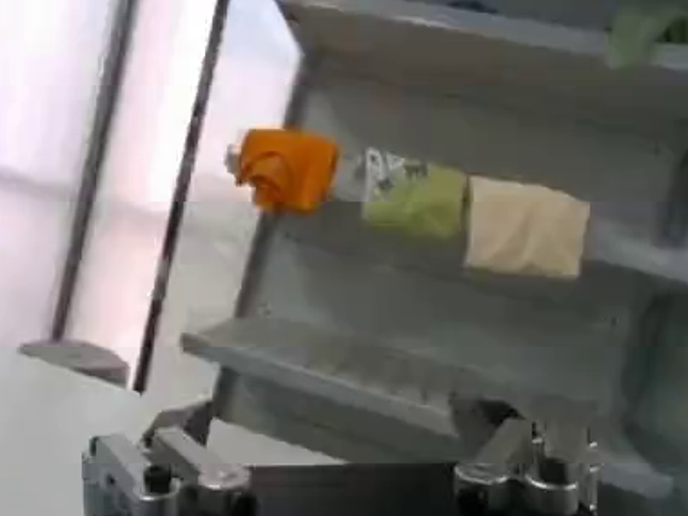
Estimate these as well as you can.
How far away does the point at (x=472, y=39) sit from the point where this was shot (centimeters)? 114.1
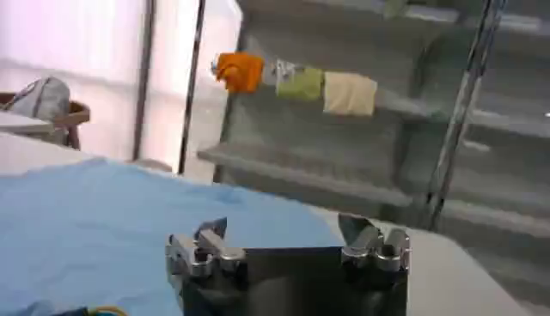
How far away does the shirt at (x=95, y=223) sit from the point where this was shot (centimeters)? 40.2
